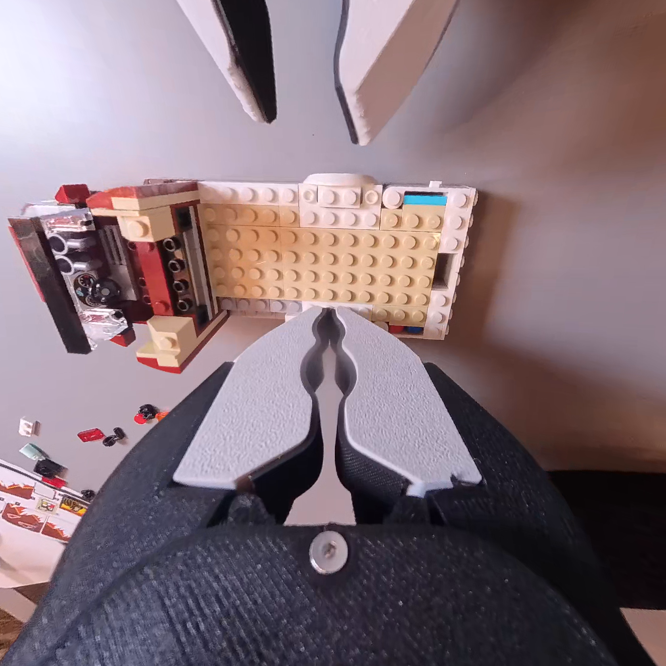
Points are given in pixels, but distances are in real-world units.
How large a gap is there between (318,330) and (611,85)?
0.14m

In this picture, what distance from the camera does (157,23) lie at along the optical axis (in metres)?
0.12

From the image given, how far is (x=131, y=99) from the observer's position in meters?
0.13

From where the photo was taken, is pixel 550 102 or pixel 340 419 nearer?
pixel 340 419

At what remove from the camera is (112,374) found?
20.2 centimetres

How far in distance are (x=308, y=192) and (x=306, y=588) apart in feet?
0.39

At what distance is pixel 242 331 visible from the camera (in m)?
0.18

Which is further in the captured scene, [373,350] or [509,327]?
[509,327]

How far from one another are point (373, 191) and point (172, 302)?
0.09m

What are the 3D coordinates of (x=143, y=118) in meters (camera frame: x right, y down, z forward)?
(-0.080, -0.090, 0.134)

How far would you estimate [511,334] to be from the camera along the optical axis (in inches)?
6.50

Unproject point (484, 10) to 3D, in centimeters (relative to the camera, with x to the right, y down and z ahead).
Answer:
(5.2, -11.0, 11.0)

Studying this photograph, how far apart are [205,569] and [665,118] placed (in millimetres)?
196

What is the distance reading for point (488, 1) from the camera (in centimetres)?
10.9

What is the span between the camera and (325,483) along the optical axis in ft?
0.76

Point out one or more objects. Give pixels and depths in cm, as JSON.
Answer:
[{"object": "tan studded bed", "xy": [321, 266], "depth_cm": 13.8}]

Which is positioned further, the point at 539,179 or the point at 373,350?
the point at 539,179

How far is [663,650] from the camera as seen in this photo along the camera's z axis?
0.30m
